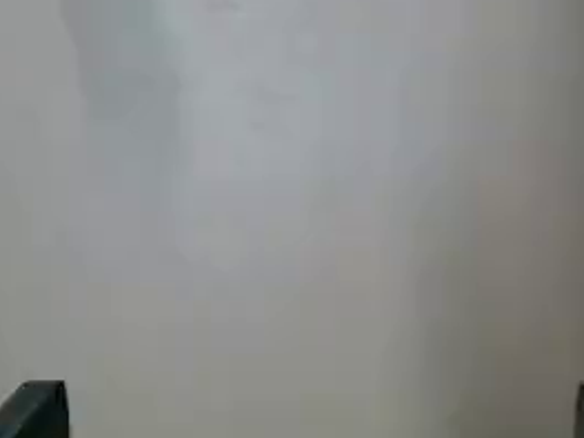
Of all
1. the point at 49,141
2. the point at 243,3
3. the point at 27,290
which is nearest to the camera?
the point at 243,3

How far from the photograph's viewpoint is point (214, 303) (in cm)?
60.6

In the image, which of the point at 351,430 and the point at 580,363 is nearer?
the point at 580,363

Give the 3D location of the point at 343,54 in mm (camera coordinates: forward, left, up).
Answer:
(514, -31, 100)

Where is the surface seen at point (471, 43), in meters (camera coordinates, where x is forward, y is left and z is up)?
(0.498, -0.107, 0.104)

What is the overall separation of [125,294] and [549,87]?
0.32 metres

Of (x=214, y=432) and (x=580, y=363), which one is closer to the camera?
(x=580, y=363)

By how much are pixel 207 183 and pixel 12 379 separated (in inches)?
8.76

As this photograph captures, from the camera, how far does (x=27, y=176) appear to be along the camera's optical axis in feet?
1.93

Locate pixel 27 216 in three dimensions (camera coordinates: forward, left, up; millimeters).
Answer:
(600, 176, 3)

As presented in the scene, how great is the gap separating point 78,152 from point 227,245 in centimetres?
11.4

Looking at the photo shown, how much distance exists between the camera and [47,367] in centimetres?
65.3

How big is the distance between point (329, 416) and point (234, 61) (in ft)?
0.87

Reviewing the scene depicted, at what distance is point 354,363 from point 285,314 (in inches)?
2.33

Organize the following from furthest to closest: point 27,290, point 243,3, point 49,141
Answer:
point 27,290, point 49,141, point 243,3

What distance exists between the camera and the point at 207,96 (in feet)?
1.77

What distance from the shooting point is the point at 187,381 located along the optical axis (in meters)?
0.64

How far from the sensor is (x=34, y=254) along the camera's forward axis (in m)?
0.61

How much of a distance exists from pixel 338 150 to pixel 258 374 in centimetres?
18.0

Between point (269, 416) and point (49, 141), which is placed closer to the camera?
point (49, 141)

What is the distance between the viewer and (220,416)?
2.119 feet

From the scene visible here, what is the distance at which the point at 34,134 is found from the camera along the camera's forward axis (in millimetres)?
572

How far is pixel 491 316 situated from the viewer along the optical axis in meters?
0.57
